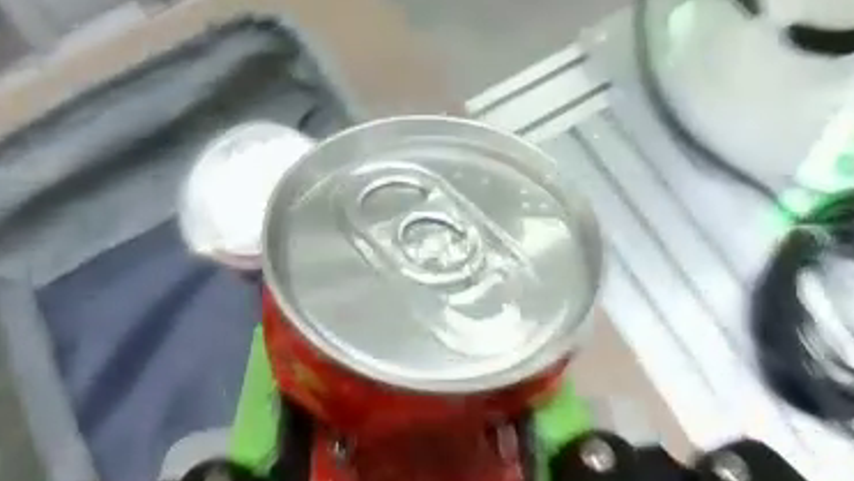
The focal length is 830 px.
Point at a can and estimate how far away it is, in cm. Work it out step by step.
Location: (431, 247)
Edge pixels: (265, 279), (599, 279)
Apparent size = 599 - 265 = 334 px
Actual size ~ 4.7 cm
Depth = focal length * actual size / apparent size = 830 * 4.7 / 334 = 11.7 cm
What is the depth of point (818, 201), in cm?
50.0
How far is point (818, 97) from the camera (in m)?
0.455
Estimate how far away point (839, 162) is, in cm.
50.4
